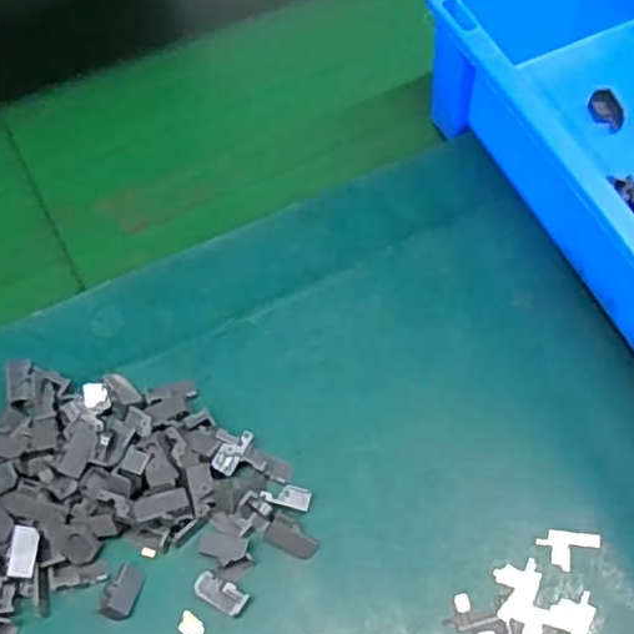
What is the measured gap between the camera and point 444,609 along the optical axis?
11.84 inches

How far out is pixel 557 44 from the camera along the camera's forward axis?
44.4cm

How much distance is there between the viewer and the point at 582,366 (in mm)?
355

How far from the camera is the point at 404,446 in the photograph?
0.34 meters

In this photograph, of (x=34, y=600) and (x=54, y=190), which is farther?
(x=54, y=190)

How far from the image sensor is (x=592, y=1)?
0.44 metres

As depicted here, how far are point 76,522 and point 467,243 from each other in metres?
0.22

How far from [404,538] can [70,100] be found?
1.035ft

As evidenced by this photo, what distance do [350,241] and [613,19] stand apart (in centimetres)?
20.1

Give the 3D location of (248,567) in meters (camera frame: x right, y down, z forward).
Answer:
(-0.028, 0.105, 0.311)

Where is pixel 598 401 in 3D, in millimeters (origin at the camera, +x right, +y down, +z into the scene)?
(130, 39, 345)

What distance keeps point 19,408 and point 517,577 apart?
227 millimetres

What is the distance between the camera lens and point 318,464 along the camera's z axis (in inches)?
13.23

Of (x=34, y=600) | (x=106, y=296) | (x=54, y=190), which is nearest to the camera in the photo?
(x=34, y=600)

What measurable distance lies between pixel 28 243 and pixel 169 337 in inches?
3.76

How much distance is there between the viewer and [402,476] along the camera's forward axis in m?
0.33

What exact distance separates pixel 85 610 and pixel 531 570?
185mm

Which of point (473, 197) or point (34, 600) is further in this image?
point (473, 197)

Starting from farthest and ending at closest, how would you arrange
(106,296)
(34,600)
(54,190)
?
(54,190)
(106,296)
(34,600)

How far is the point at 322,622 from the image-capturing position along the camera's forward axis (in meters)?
0.30

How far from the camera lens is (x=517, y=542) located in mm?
313

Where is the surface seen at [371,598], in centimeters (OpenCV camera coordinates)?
(2.3, 11.7, 30.5)

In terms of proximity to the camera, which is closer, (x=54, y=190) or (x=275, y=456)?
(x=275, y=456)
